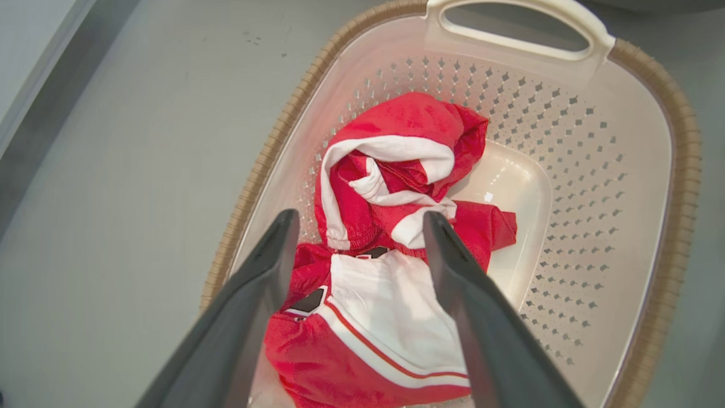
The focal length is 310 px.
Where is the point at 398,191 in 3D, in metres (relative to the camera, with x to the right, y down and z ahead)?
(0.027, -0.010, 0.232)

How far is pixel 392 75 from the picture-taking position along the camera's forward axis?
0.819 feet

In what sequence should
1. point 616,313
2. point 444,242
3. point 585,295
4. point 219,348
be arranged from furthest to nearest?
point 585,295 > point 616,313 > point 444,242 > point 219,348

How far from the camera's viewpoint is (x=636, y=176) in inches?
8.22

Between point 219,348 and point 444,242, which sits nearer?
point 219,348

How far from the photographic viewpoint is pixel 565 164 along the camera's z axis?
0.281 m

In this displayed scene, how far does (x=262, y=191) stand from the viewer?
20.4 centimetres

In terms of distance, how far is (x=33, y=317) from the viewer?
412 millimetres

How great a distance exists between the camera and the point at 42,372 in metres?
0.390

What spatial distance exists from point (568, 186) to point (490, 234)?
82mm

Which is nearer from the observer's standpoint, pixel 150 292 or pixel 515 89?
pixel 515 89

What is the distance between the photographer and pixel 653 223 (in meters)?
0.187

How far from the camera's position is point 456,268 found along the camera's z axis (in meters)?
0.082

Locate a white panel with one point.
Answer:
(386, 294)

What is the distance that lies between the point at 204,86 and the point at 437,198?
0.383 m

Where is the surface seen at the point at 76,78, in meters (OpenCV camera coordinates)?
(-0.441, -0.194, 0.445)

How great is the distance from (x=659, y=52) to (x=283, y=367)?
1.576ft

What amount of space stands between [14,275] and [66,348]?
0.169 metres
